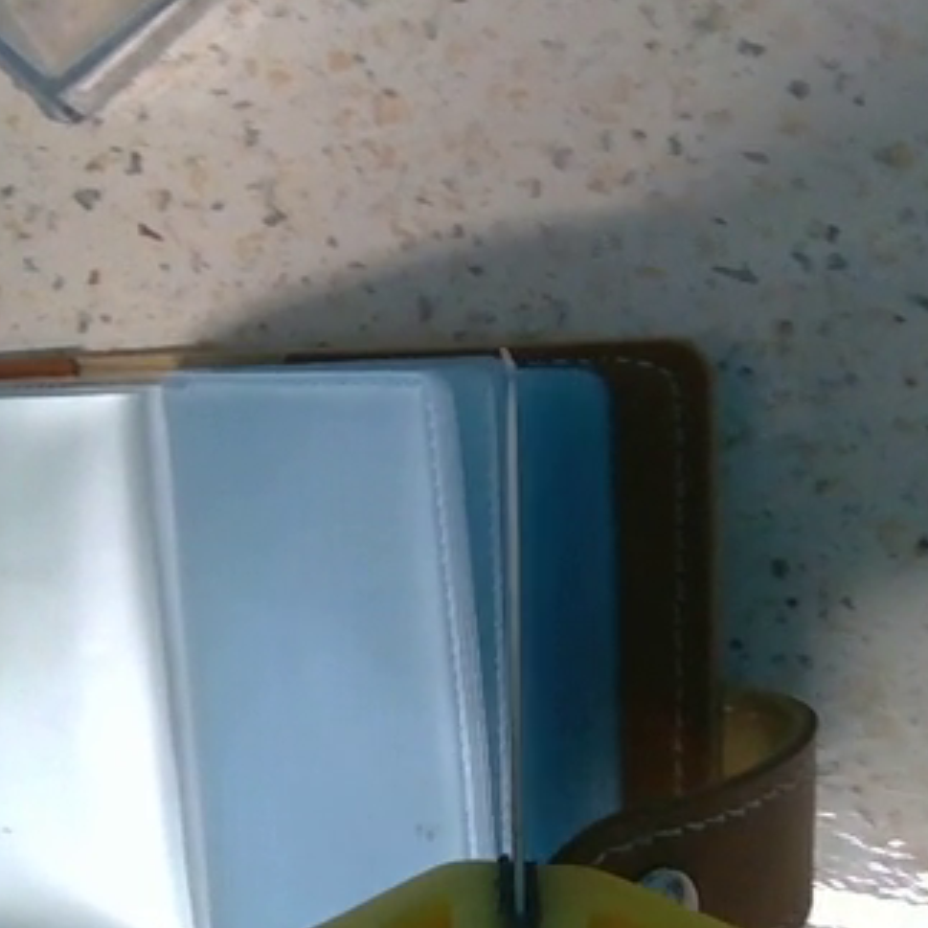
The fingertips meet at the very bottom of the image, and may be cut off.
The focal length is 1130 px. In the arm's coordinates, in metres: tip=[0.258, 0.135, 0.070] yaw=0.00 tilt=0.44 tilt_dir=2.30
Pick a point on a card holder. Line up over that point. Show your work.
Card holder: pixel (719, 742)
Where the gripper would land: (648, 725)
Error right in the picture ≈ 0.008 m
Error up in the picture ≈ -0.004 m
Picture right, in the arm's axes = (cos(yaw), sin(yaw)) = (cos(0.00), sin(0.00)) = (1.000, 0.000)
Picture up, in the arm's axes = (-sin(yaw), cos(yaw)) = (0.000, 1.000)
Move = error right × picture right + error up × picture up = 0.008 × (1.000, 0.000) + (-0.004) × (0.000, 1.000) = (0.008, -0.004) m
New position = tip + move = (0.258, 0.135) + (0.008, -0.004) = (0.266, 0.131) m
Distance to move = √(0.008² + (-0.004)²) = 0.009 m
Lined up before moving (within 0.02 m)? 0.009 < 0.02, so yes
